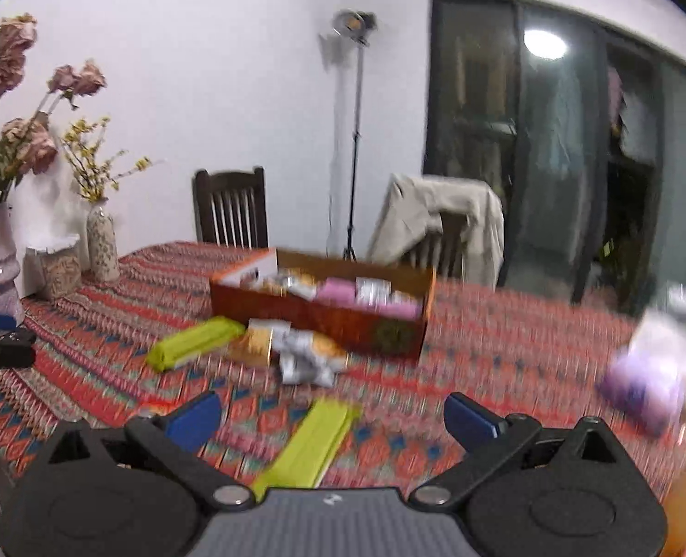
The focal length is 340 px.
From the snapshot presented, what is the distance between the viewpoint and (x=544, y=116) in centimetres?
192.3

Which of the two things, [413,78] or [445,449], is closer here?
[445,449]

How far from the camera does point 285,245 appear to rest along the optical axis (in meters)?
1.670

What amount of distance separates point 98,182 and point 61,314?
0.996 feet

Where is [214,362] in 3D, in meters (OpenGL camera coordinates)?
(-0.163, -0.104, -0.402)

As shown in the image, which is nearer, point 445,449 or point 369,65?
point 445,449

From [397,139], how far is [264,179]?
0.911 m

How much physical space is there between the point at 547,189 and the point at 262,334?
7.943ft

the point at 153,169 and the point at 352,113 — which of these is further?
the point at 352,113

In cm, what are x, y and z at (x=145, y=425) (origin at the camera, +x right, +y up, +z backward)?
(-5.2, -3.8, -7.3)

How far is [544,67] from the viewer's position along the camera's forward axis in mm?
1728

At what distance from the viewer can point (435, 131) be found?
187.9cm

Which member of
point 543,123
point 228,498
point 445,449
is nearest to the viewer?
point 228,498

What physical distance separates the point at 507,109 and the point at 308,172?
1409 millimetres

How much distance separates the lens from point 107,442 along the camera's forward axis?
0.065 metres

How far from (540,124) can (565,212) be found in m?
0.666

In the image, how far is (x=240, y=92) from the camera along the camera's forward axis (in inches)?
45.18

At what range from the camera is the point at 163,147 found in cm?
88.2

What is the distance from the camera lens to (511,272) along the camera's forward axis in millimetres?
2293

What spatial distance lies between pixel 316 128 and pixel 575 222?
1.933 meters

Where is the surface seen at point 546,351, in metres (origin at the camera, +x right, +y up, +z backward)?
(0.332, -0.109, -0.476)

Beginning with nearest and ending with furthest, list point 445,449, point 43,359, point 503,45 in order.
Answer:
point 445,449
point 43,359
point 503,45

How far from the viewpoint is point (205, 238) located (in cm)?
109.7
